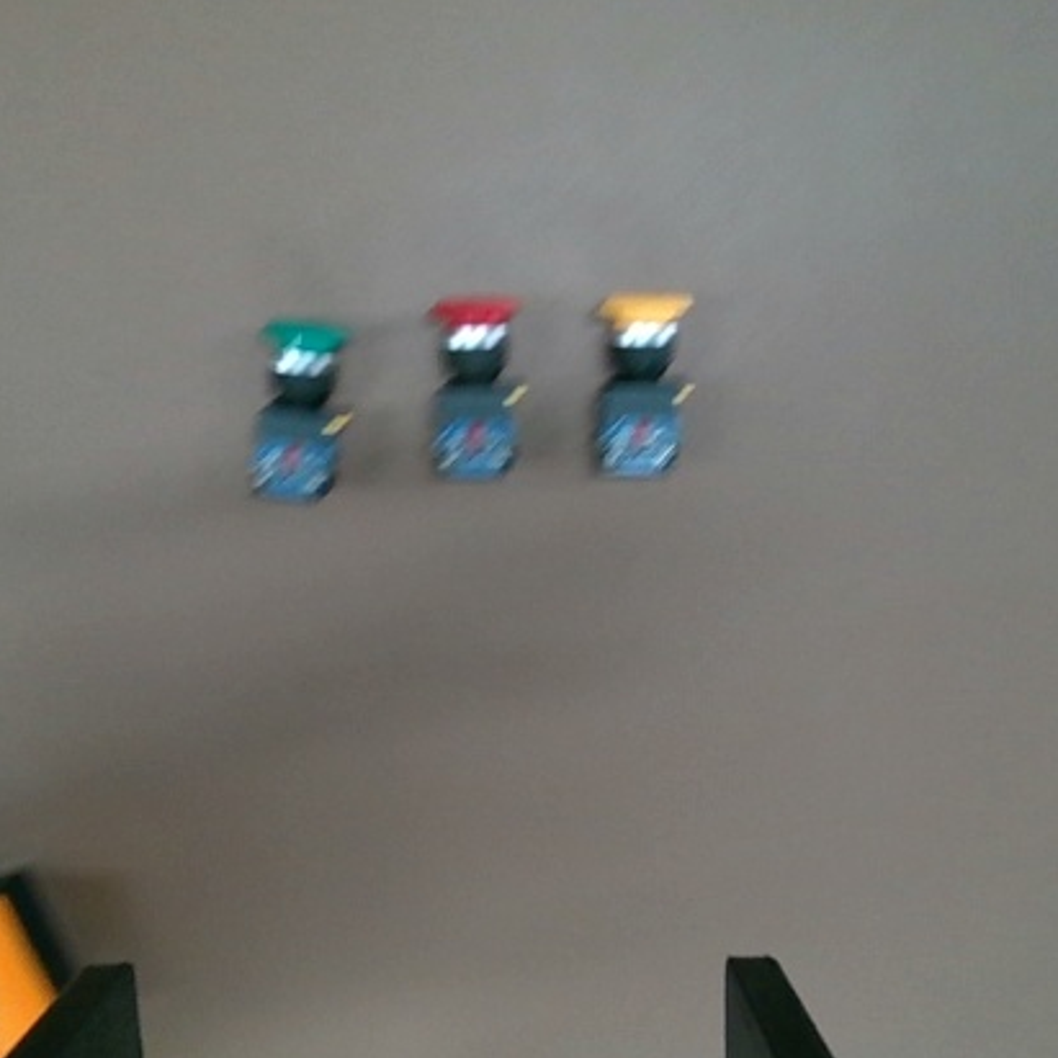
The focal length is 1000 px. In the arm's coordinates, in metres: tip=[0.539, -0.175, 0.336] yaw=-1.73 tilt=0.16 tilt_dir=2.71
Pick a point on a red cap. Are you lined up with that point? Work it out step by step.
Red cap: at (454, 312)
Going straight down, the gripper lands at: (497, 547)
Gap right in the picture ≈ -0.016 m
Gap up in the picture ≈ 0.112 m
Picture right, in the arm's axes = (cos(yaw), sin(yaw)) = (cos(-1.73), sin(-1.73)) = (-0.159, -0.987)
Picture up, in the arm's axes = (-sin(yaw), cos(yaw)) = (0.987, -0.159)
Move = gap right × picture right + gap up × picture up = -0.016 × (-0.159, -0.987) + 0.112 × (0.987, -0.159) = (0.113, -0.002) m
Target = tip + move = (0.539, -0.175) + (0.113, -0.002) = (0.652, -0.177) m
Distance to move = √(0.113² + (-0.002)²) = 0.113 m
Lined up (within 0.02 m)? 0.113 ≥ 0.02, so no
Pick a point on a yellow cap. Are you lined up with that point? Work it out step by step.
Yellow cap: at (626, 307)
Going straight down, the gripper lands at: (497, 547)
Gap right in the picture ≈ 0.060 m
Gap up in the picture ≈ 0.114 m
Picture right, in the arm's axes = (cos(yaw), sin(yaw)) = (cos(-1.73), sin(-1.73)) = (-0.159, -0.987)
Picture up, in the arm's axes = (-sin(yaw), cos(yaw)) = (0.987, -0.159)
Move = gap right × picture right + gap up × picture up = 0.060 × (-0.159, -0.987) + 0.114 × (0.987, -0.159) = (0.103, -0.077) m
Target = tip + move = (0.539, -0.175) + (0.103, -0.077) = (0.642, -0.252) m
Distance to move = √(0.103² + (-0.077)²) = 0.129 m
Lined up (within 0.02 m)? 0.129 ≥ 0.02, so no
